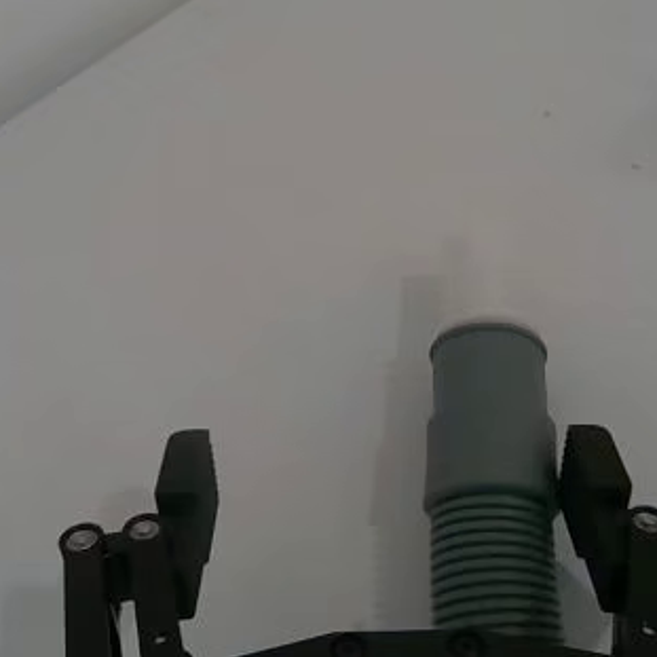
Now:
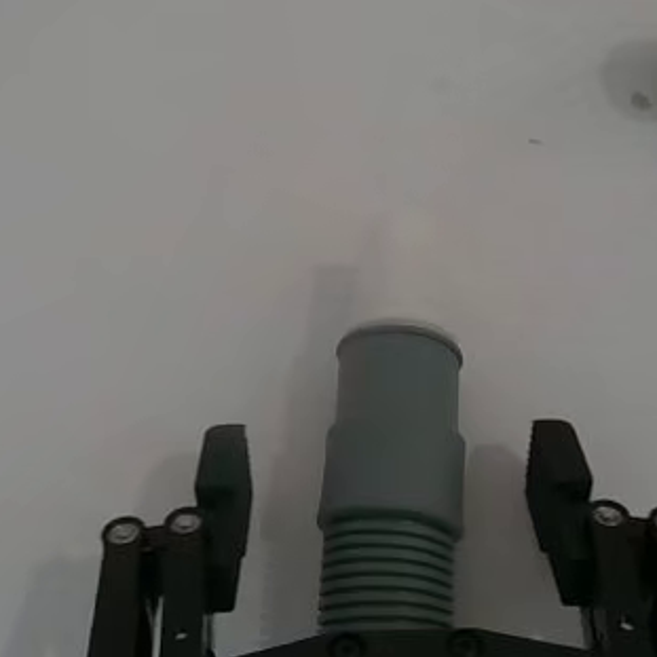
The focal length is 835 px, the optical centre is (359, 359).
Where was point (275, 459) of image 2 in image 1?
[380, 442]
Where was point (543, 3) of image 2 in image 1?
[646, 41]
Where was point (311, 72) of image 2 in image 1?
[425, 104]
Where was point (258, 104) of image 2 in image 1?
[376, 131]
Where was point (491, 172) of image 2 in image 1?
[590, 193]
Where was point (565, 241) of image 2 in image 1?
out of view
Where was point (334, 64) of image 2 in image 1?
[446, 96]
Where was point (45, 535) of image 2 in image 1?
hidden
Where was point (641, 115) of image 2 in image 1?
out of view
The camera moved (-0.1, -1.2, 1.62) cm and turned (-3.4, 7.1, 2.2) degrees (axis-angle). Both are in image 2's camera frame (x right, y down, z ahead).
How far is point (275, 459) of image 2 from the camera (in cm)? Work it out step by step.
Same point in image 1: (380, 442)
Lens distortion: small
With the camera's turn undone = (380, 442) rotated by (3.4, -7.1, -2.2) degrees = (279, 394)
Disparity in y = 394 - 459 = -65 px
Pixels from centre = 394 - 359 = 35 px
Depth = (focal length * move down - pixels from centre * move ahead) / disparity = (835 * (-1.2) - 35 * 1.62) / (-65) = (-1002 - 56.7) / (-65) = -1058.7 / (-65) = 16.3 cm
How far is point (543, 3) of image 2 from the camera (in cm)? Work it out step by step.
Same point in image 1: (646, 41)
Lens distortion: small
With the camera's turn undone = (646, 41) rotated by (3.4, -7.1, -2.2) degrees = (527, -14)
Disparity in y = -14 - 3 = -17 px
Pixels from centre = -14 - 359 = -373 px
Depth = (focal length * move down - pixels from centre * move ahead) / disparity = (835 * (-1.2) - (-373) * 1.62) / (-17) = (-1002 - (-604.26)) / (-17) = -397.74 / (-17) = 23.4 cm
